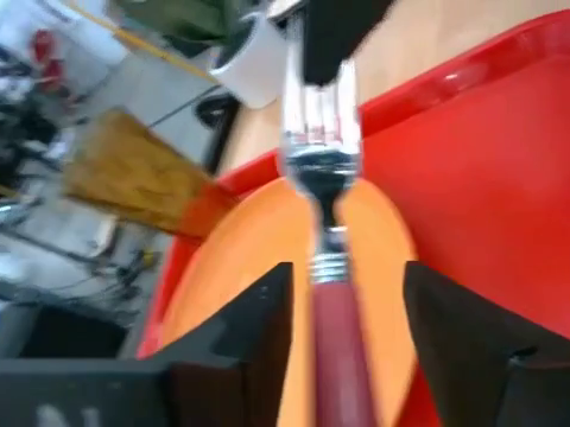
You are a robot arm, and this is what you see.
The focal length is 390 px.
Input: How far is the spot at pixel column 499, row 390 from where the picture was taken?
Output: Around 6 cm.
Input: How far off is the spot at pixel column 59, row 348 from whoever took this picture?
Output: Around 199 cm.
Input: What's the spatial distance between the spot at pixel column 236, row 39 and the spot at pixel column 499, row 390?
Output: Around 49 cm.
Input: How far does the spot at pixel column 90, row 229 lie from the point of view of this shot?
Output: Around 335 cm.
Input: In this photo, does the spot at pixel column 236, row 39 lie less than 70 cm from the point the shot was taken from?
Output: Yep.
Input: How far is the spot at pixel column 257, row 369 from where the picture was taken?
Output: Around 6 cm.
